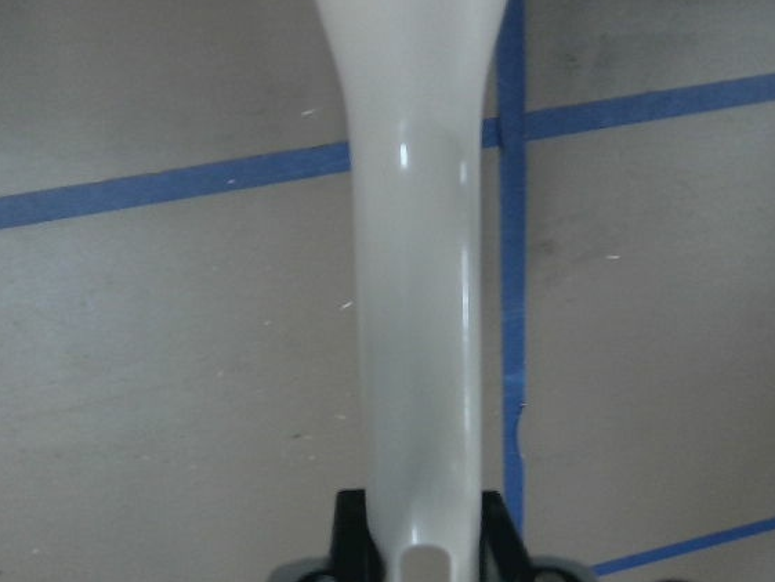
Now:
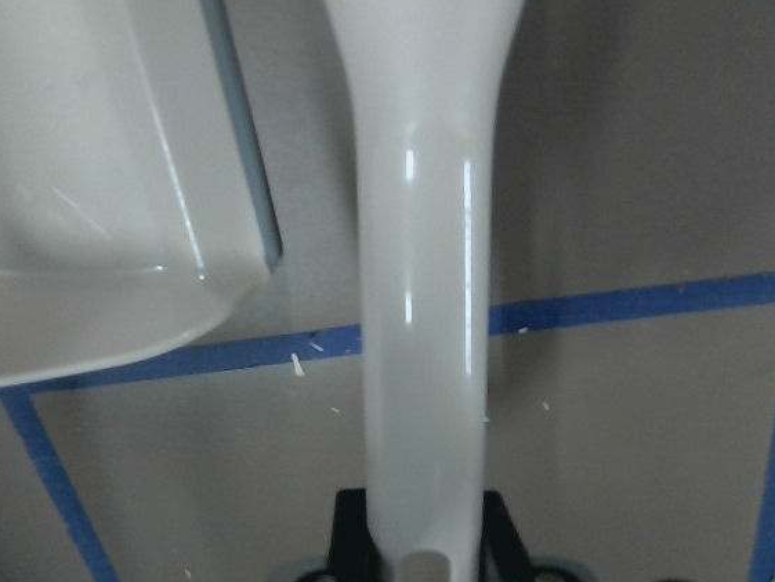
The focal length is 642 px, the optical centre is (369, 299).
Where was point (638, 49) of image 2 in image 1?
out of view
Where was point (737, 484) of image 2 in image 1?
out of view
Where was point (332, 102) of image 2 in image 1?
out of view
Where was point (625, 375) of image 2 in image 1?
out of view
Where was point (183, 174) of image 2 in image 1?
out of view
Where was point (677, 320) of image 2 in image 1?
out of view
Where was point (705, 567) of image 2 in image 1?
out of view
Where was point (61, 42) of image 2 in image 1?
out of view
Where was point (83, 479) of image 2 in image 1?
out of view
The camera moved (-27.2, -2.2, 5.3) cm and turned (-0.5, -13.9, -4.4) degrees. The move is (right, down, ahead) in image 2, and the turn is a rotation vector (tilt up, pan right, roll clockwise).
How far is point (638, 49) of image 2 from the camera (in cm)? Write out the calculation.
Match in image 1: out of view, so can't triangulate
Estimated depth: about 15.0 cm
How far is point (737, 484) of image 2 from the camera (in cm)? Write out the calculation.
Match in image 1: out of view, so can't triangulate
Estimated depth: about 20.9 cm
